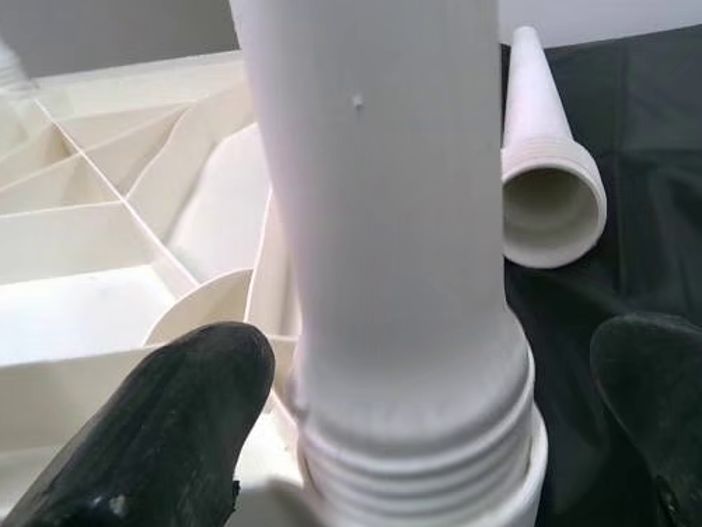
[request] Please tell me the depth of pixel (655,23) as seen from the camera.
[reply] 48.1 centimeters.
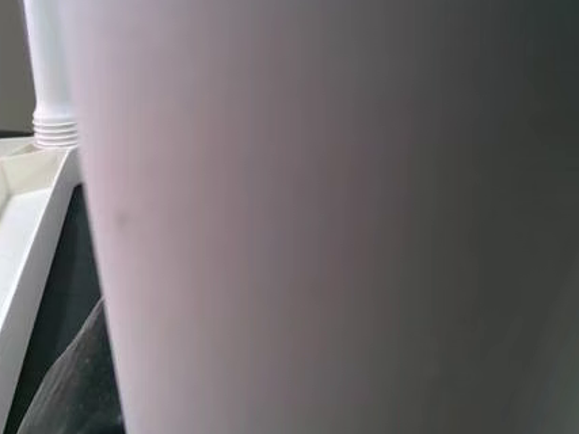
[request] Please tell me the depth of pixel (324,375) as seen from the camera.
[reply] 5.7 centimeters.
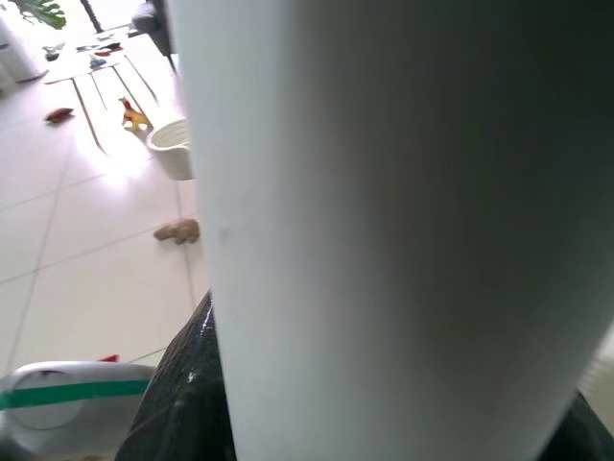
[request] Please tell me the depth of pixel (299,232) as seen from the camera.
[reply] 5.3 centimeters.
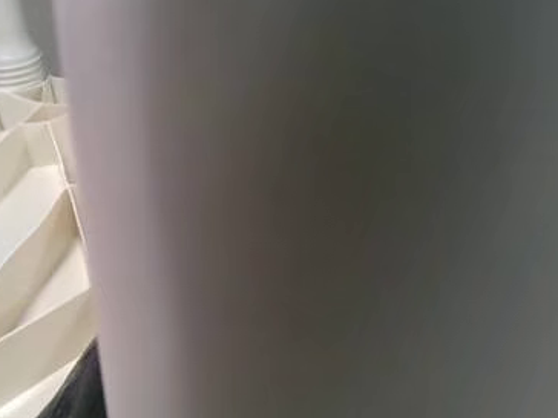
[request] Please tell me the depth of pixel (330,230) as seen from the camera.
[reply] 4.8 centimeters.
